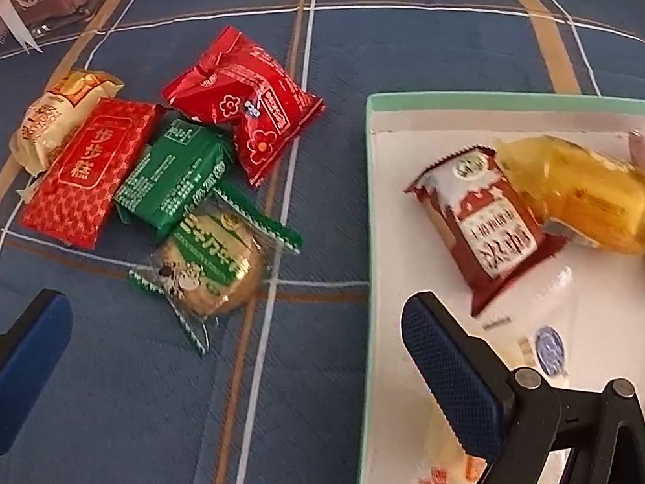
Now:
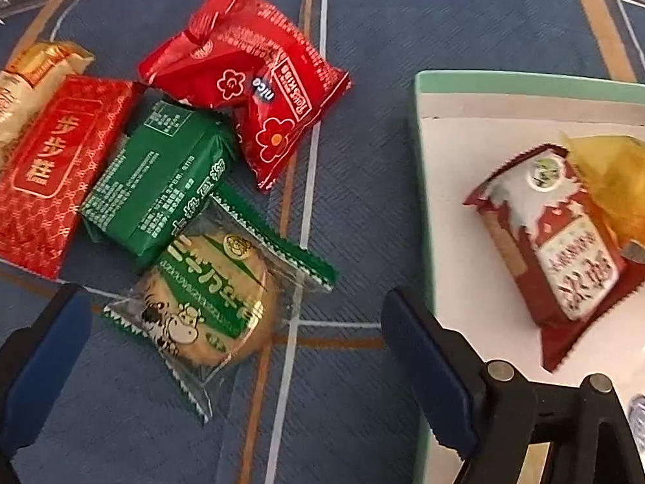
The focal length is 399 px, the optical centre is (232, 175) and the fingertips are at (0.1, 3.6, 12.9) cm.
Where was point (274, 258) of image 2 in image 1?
[258, 231]
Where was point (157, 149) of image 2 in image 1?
[174, 154]
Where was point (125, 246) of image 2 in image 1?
[148, 222]
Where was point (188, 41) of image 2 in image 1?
[198, 73]
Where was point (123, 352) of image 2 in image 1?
[141, 306]
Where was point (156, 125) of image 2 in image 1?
[174, 136]
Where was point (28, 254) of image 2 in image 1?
[71, 230]
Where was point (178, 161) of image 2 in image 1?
[189, 162]
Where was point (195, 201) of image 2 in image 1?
[201, 192]
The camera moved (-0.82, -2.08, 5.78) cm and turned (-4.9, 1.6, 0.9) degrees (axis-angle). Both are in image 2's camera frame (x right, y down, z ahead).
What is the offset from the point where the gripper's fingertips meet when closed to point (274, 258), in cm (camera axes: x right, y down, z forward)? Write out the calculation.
In image 1: (258, 231)
Lens distortion: small
Without the rotation = (258, 231) rotated by (4.9, -1.6, -0.9) degrees = (247, 196)
Disparity in y = 196 - 258 = -62 px
Pixels from centre = 196 - 175 = 21 px
Depth = (focal length · move down - pixels from centre · move ahead) / disparity = (399 · (-2.08) - 21 · 5.78) / (-62) = (-829.92 - 121.38) / (-62) = -951.3 / (-62) = 15.3 cm
Right of the camera = (x - centre x) · depth / focal length = (274 - 232) · 15.3 / 399 = 1.6 cm
Down from the camera = (y - centre y) · depth / focal length = (258 - 175) · 15.3 / 399 = 3.2 cm
From the fingertips = (right, down, depth) - fingertips = (1.6, 3.2, 15.3) - (0.1, 3.6, 12.9) = (1.5, -0.4, 2.4) cm
Between the fingers? no
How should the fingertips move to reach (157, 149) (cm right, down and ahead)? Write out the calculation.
In image 1: (174, 154)
Lens distortion: small
Without the rotation = (174, 154) rotated by (4.9, -1.6, -0.9) degrees = (161, 120)
Disparity in y = 120 - 149 = -29 px
Pixels from centre = 120 - 175 = -55 px
Depth = (focal length · move down - pixels from centre · move ahead) / disparity = (399 · (-2.08) - (-55) · 5.78) / (-29) = (-829.92 - (-317.9)) / (-29) = -512.02 / (-29) = 17.7 cm
Right of the camera = (x - centre x) · depth / focal length = (157 - 232) · 17.7 / 399 = -3.3 cm
Down from the camera = (y - centre y) · depth / focal length = (149 - 175) · 17.7 / 399 = -1.2 cm
From the fingertips = (right, down, depth) - fingertips = (-3.3, -1.2, 17.7) - (0.1, 3.6, 12.9) = (-3.4, -4.8, 4.8) cm
Between the fingers? no
